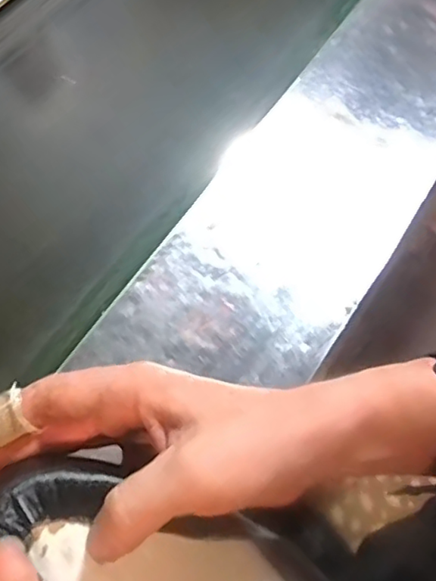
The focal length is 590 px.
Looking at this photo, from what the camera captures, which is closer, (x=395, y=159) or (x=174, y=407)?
(x=174, y=407)

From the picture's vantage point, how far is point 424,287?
4.999 feet

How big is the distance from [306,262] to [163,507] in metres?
0.502

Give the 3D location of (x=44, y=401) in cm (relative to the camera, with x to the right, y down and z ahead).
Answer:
(-7.9, 5.0, 27.5)

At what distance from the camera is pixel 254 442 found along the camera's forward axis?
264mm

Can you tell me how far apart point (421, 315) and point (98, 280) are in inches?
40.51

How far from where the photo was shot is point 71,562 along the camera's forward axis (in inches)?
10.21

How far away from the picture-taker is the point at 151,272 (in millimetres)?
676

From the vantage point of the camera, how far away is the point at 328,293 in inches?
27.02

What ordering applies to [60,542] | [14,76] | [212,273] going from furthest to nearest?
[14,76]
[212,273]
[60,542]

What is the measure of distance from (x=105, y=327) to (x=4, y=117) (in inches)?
17.45

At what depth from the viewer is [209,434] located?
0.258 m

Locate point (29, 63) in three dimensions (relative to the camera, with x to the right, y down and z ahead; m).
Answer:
(-0.312, -0.375, 0.926)

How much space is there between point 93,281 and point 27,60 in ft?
1.463

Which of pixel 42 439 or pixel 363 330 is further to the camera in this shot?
pixel 363 330

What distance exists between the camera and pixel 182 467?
246mm

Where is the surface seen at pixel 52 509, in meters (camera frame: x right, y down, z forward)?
(-0.070, 0.091, 0.260)

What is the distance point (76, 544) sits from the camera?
0.261 metres

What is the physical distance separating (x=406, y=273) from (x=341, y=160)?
831 mm

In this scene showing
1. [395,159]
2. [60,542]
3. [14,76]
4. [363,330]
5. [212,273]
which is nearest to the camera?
[60,542]

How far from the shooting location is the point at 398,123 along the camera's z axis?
2.575ft

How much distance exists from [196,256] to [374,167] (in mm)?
271

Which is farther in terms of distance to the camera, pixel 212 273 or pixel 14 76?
pixel 14 76
